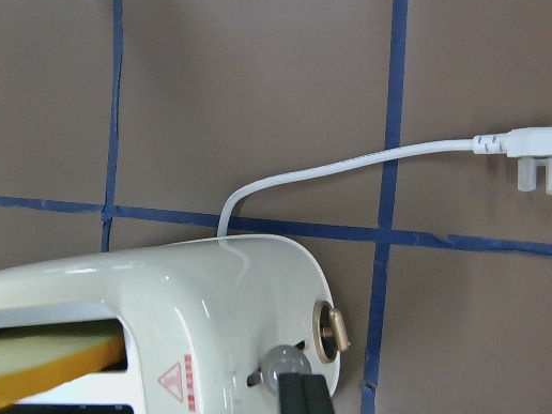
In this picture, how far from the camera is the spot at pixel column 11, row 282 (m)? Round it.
0.25 metres
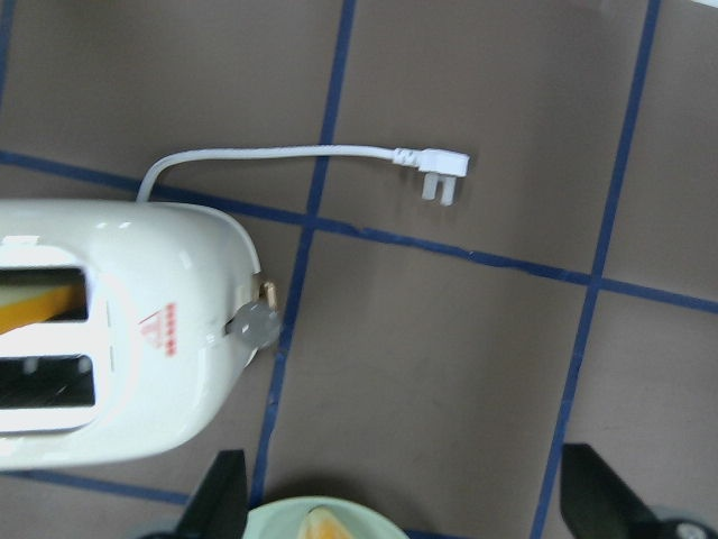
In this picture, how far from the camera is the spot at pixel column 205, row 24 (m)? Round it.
0.38 metres
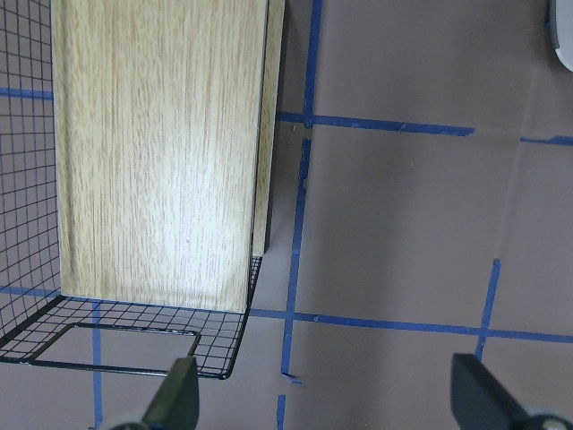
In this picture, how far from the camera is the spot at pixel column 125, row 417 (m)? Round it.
0.57 metres
